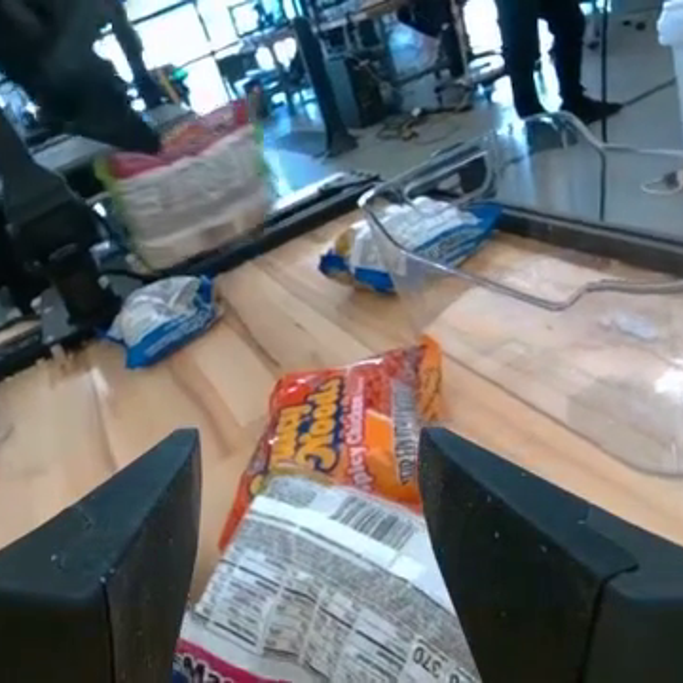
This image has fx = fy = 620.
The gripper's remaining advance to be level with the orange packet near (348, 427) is 18 cm.
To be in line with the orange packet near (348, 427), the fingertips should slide 3 cm to the right.
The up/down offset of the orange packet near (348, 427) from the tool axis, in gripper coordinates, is 9 cm down.
